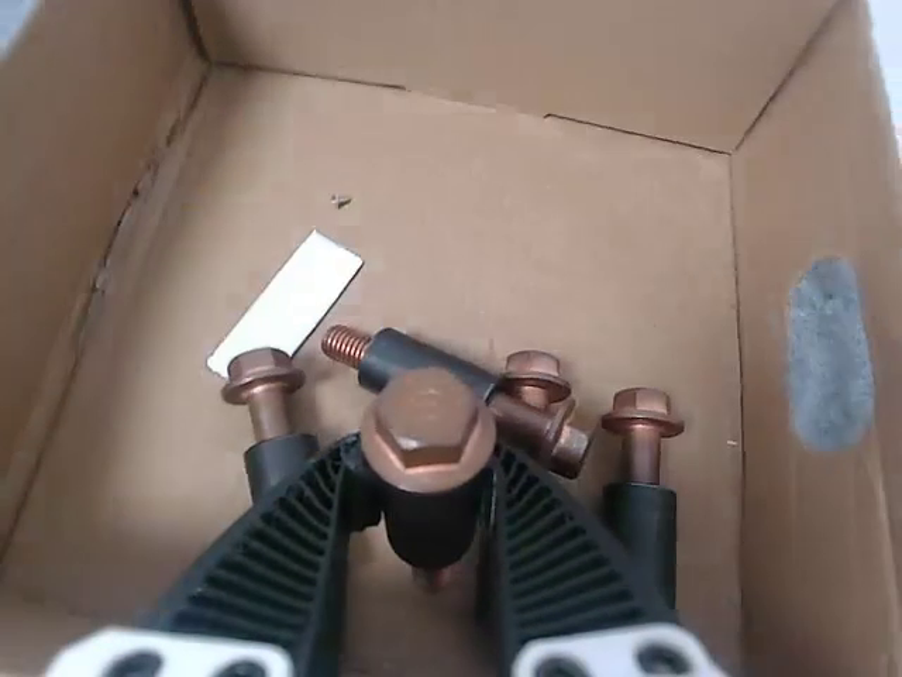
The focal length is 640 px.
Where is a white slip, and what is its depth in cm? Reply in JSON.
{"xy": [289, 309], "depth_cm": 18.4}
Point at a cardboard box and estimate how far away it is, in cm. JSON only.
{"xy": [493, 58], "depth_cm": 20.0}
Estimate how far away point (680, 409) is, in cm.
18.9
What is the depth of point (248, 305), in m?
0.184
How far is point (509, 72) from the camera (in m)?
0.204
